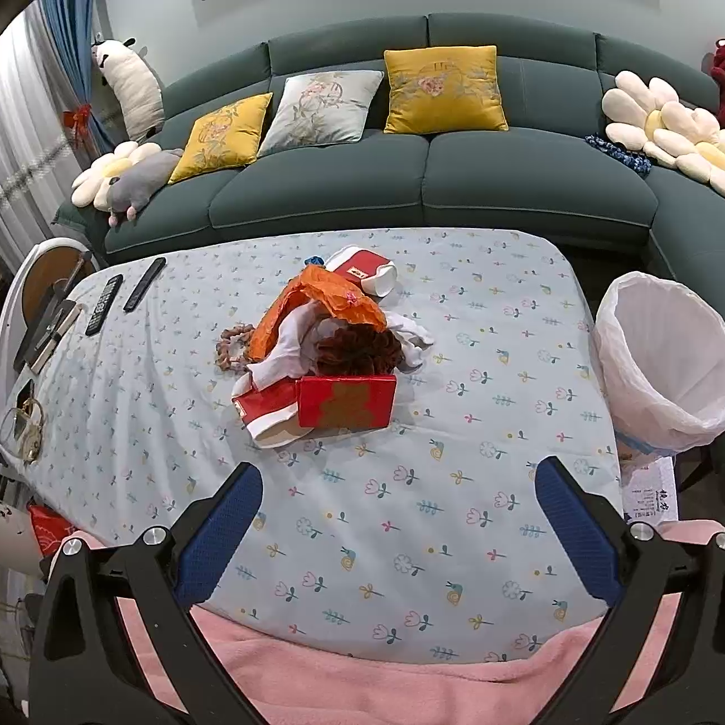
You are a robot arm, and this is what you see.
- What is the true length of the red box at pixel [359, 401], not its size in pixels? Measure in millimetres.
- 92 millimetres or so.
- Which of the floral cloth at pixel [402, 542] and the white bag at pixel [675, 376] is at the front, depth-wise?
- It looks like the floral cloth is nearer.
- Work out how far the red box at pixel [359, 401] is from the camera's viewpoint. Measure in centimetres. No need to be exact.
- I'd estimate 33 centimetres.
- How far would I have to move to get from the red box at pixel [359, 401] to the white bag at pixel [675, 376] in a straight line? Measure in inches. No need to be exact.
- I'd say 21 inches.
